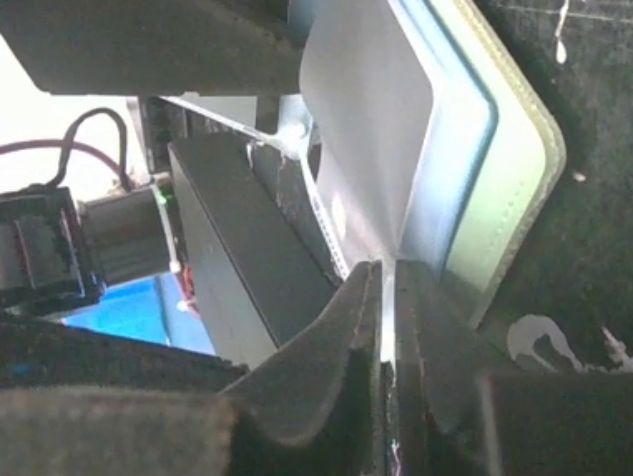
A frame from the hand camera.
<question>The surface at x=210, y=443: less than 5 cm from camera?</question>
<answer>yes</answer>
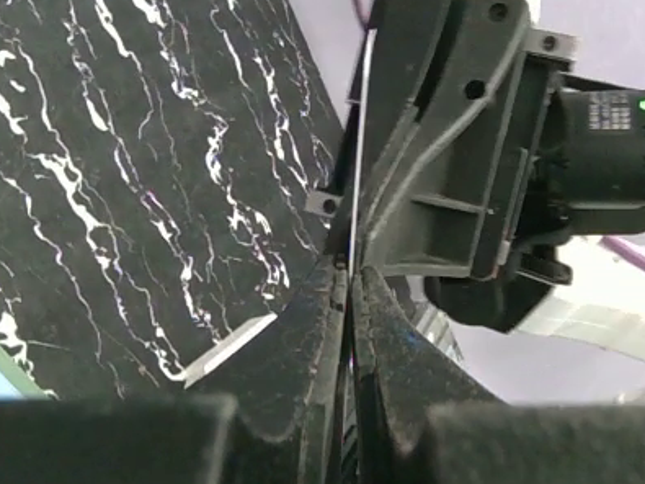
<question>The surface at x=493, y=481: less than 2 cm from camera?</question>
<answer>no</answer>
